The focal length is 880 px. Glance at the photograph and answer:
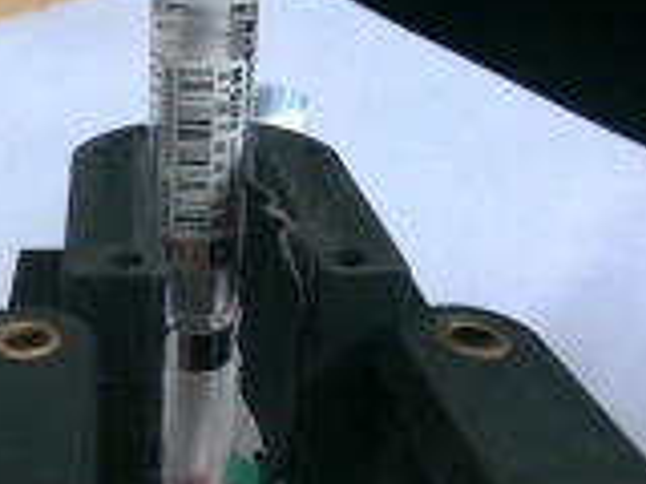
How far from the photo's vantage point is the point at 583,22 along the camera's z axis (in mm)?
1089

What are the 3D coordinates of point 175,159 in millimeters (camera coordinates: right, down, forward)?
(-16, -9, 93)

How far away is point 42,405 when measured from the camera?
2.44 inches

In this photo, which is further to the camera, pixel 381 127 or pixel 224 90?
pixel 381 127

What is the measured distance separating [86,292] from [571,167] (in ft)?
1.405

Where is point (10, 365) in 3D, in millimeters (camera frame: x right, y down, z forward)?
(-24, 10, 66)

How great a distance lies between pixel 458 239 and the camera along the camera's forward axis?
0.387 m

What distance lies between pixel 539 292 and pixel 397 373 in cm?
31.1

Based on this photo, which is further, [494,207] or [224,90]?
[494,207]

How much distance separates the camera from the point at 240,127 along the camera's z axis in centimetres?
9.4

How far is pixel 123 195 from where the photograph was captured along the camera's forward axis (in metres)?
0.089

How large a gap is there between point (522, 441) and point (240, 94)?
45 millimetres

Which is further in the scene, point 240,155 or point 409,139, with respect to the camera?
point 409,139

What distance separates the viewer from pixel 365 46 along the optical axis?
512mm

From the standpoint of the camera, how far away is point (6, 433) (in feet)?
0.192

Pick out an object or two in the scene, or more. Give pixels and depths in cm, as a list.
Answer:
- pen (207, 94): 9.0 cm

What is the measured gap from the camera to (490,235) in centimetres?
40.0

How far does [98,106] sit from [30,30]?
0.227 feet
